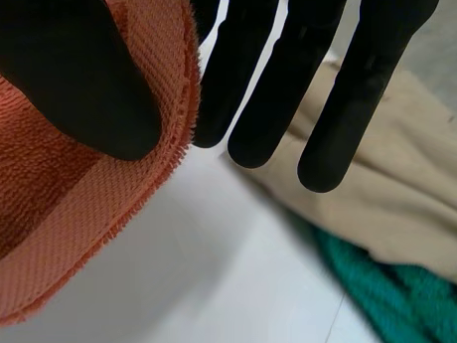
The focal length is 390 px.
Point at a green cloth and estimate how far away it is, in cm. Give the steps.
Position in the image: (413, 332)
Endpoints: (383, 342), (446, 281)
Apparent size = sqrt((446 - 383)**2 + (342 - 281)**2) = 88 px
Physical size ~ 5.8 cm
Distance = focal length * physical size / apparent size = 390 * 5.8 / 88 = 25.7 cm
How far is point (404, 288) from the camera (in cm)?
24.4
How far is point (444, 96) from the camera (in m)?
0.553
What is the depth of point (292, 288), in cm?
24.2
